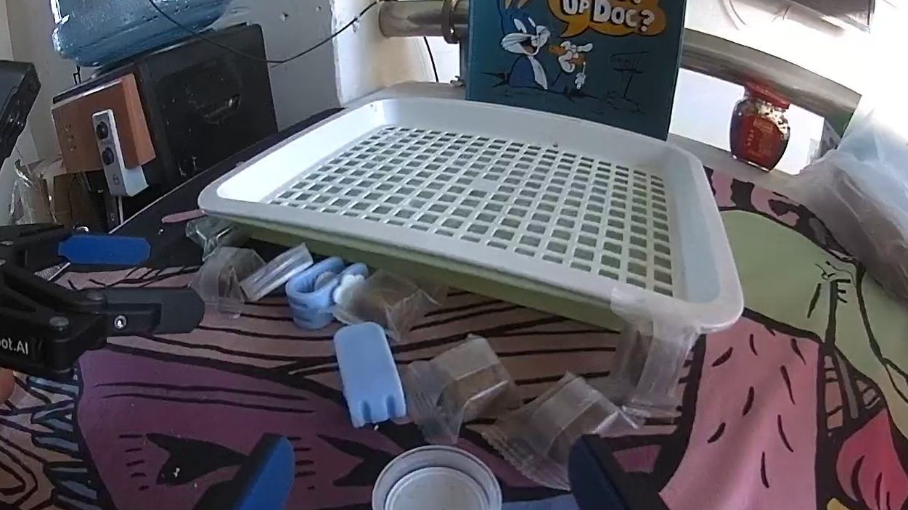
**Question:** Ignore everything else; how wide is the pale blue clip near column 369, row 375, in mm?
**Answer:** The pale blue clip near column 369, row 375: about 20 millimetres.

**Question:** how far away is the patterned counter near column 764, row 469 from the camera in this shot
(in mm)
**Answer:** Depth: 142 millimetres.

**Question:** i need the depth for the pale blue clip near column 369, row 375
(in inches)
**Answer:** The depth is 6.2 inches.

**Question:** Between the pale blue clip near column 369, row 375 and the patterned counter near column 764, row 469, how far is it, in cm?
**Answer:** Roughly 17.0 centimetres.

